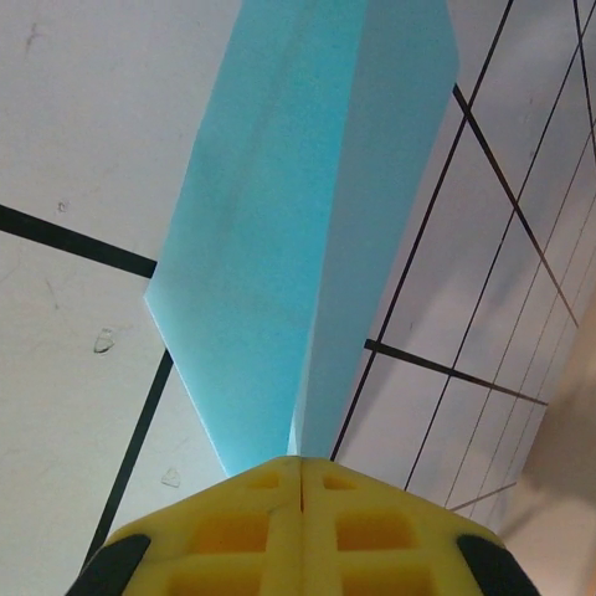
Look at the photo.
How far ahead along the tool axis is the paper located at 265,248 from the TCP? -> About 5.0 cm.
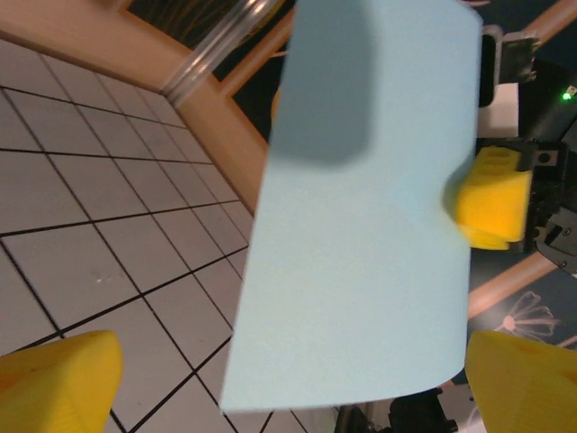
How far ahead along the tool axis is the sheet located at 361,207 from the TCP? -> About 5.5 cm.
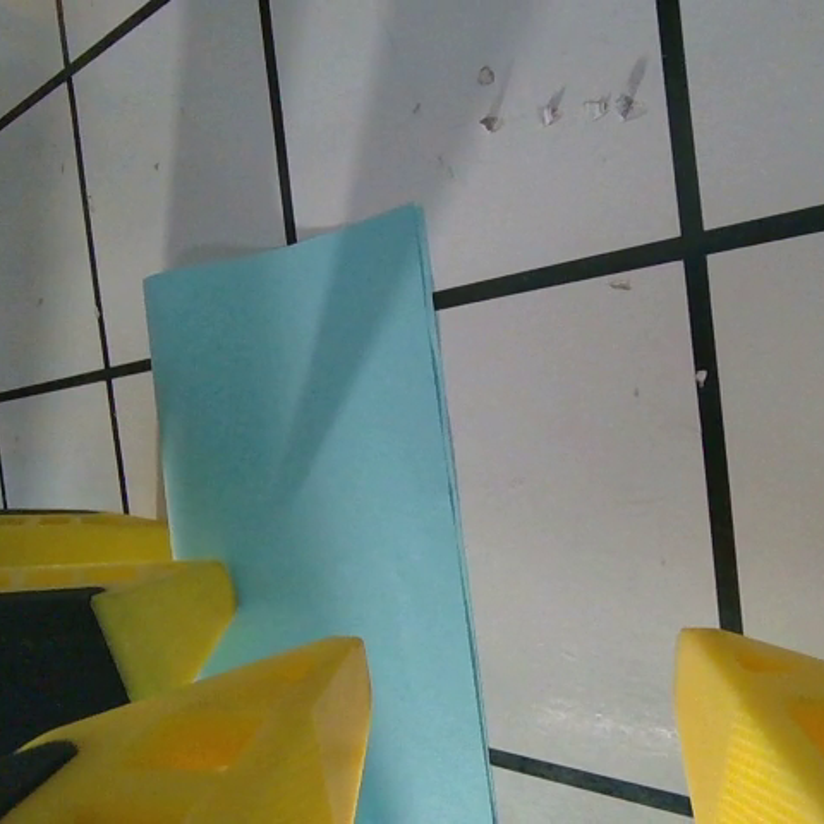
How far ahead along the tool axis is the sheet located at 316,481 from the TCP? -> About 7.8 cm.
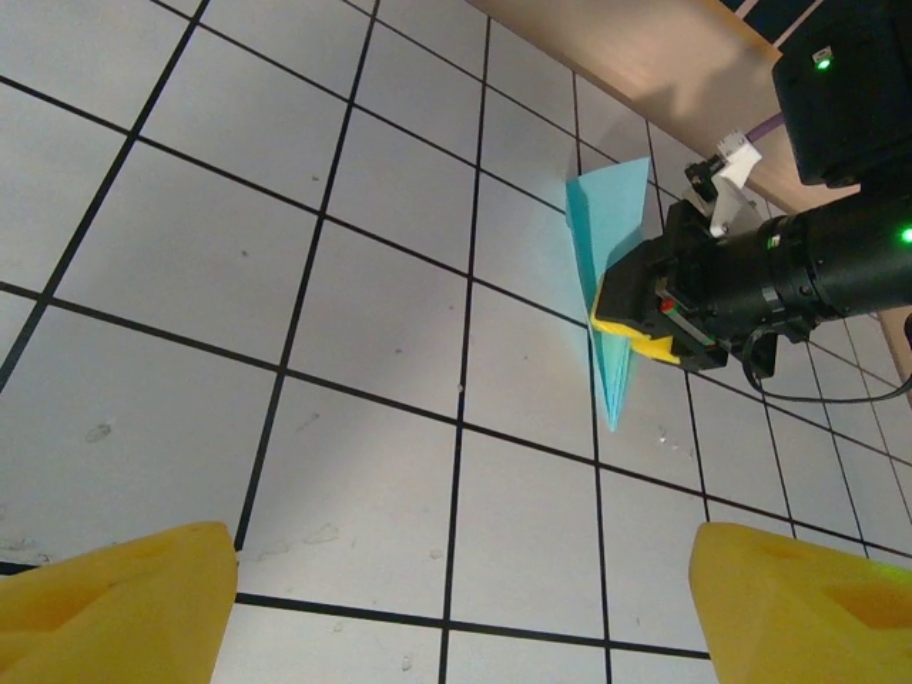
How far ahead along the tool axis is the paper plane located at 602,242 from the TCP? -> About 33.3 cm.
